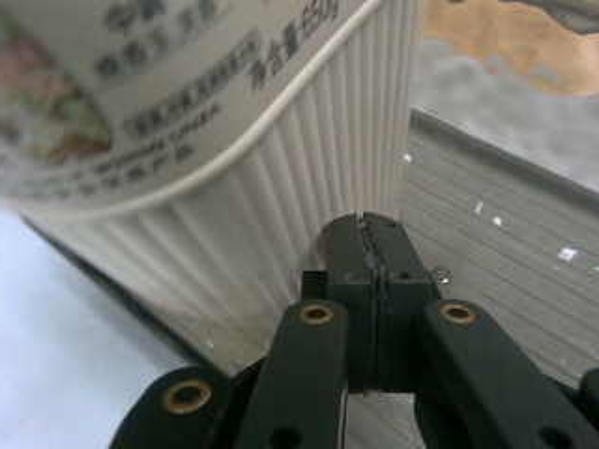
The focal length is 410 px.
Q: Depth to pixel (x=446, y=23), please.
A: 15.8 centimeters
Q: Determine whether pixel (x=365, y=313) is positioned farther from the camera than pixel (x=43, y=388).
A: no
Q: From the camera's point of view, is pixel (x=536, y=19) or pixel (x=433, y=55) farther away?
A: pixel (x=433, y=55)
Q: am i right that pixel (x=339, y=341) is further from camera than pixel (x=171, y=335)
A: no
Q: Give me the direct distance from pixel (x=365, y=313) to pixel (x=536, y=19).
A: 12.4 centimeters
